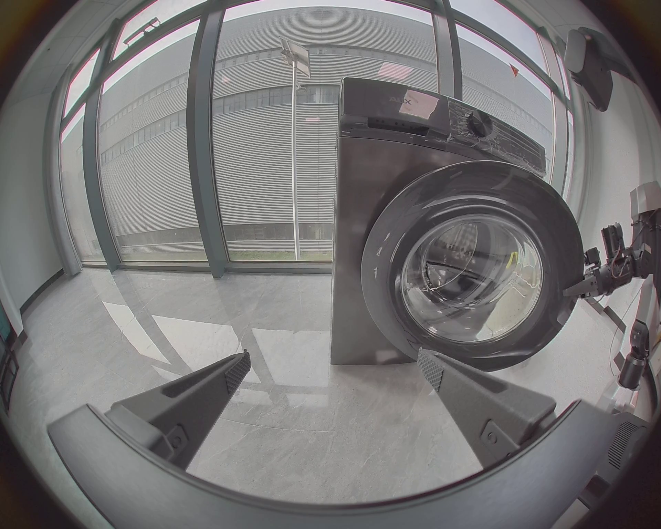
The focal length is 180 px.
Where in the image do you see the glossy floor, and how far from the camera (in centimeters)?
(199, 338), 69.2 centimeters

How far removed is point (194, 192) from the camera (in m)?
0.872

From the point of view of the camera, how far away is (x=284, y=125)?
0.849 meters

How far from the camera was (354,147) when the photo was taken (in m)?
0.296

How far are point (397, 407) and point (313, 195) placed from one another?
111.4cm

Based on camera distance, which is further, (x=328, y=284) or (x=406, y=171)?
(x=328, y=284)

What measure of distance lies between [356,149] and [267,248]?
3.442 feet

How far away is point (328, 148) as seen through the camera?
91.6 centimetres

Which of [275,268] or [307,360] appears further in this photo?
[275,268]

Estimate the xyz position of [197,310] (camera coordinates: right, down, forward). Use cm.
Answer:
(-74.5, 25.9, 85.4)

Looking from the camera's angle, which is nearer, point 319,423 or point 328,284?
point 319,423

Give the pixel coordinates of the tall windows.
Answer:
(254,158)

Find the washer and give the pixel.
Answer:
(385,207)

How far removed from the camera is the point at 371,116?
0.258 m

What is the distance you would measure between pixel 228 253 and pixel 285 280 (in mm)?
502

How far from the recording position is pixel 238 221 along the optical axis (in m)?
1.119

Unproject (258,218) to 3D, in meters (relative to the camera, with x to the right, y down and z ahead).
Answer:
(-0.469, -0.304, 1.115)

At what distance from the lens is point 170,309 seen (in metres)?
0.827

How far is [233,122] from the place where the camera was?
0.821 m

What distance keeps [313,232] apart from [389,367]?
0.886 m
